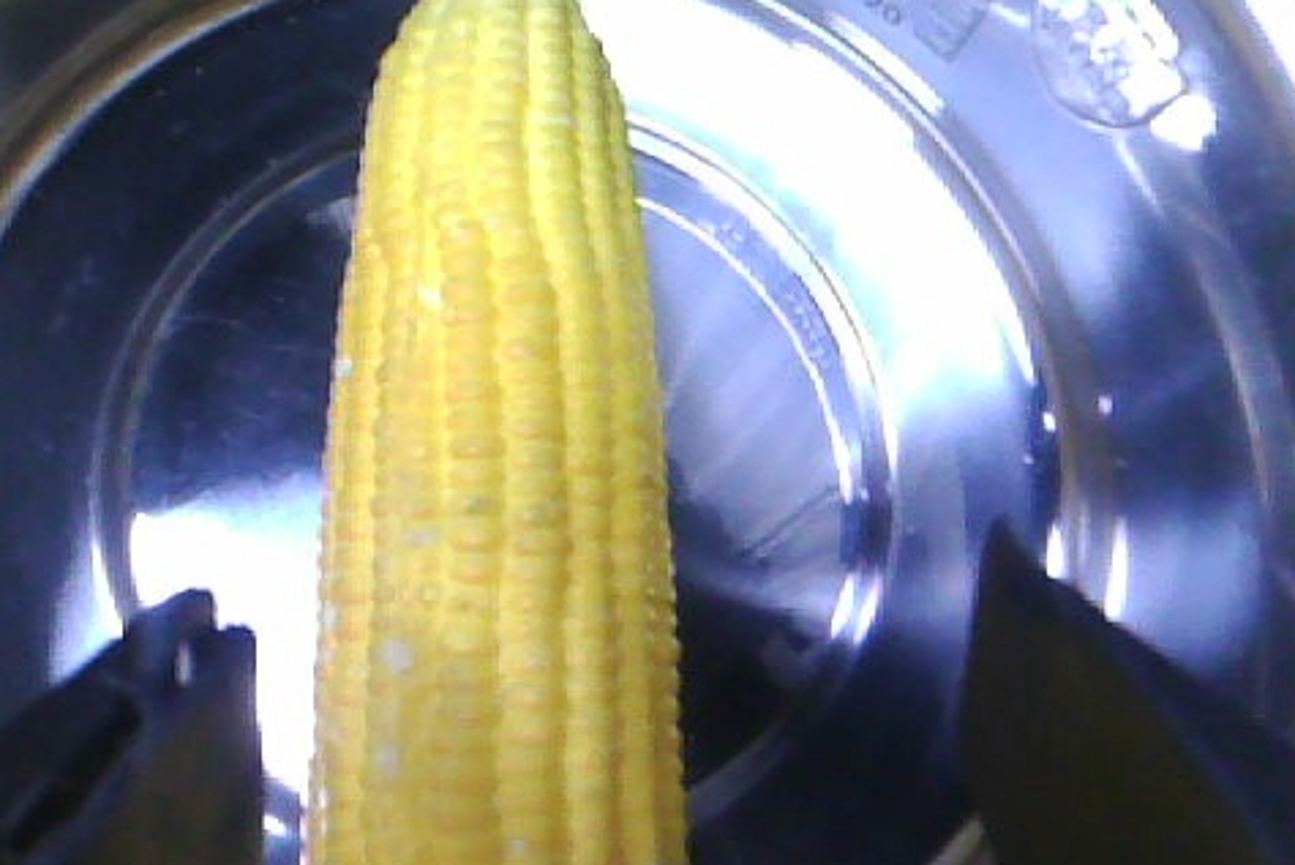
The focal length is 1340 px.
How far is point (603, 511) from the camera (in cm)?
17.8
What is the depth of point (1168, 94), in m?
0.19
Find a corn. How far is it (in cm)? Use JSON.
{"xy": [494, 836], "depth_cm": 15.6}
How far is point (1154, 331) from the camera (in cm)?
19.7
